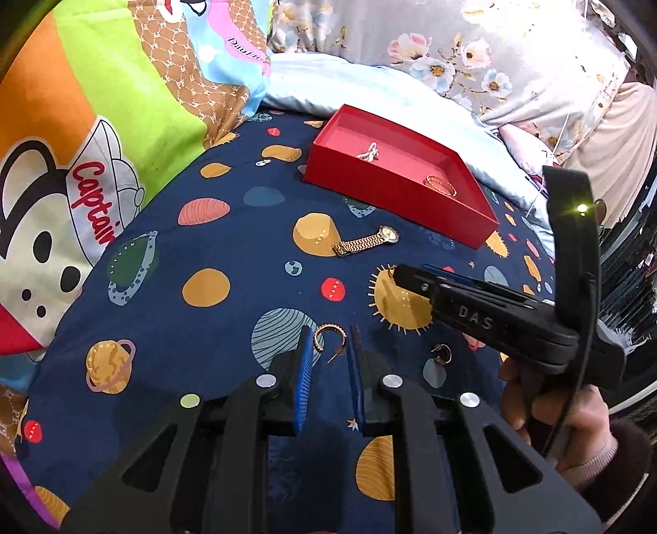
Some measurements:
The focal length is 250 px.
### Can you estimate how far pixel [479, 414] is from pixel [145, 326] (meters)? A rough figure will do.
approximately 0.18 m

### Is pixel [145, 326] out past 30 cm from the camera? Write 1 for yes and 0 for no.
0

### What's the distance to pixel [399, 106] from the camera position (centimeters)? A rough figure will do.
approximately 58 cm

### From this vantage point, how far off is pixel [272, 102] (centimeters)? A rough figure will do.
approximately 39 cm

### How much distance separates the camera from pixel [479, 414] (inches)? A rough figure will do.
approximately 2 in

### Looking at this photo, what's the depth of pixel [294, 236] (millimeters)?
approximately 217 mm

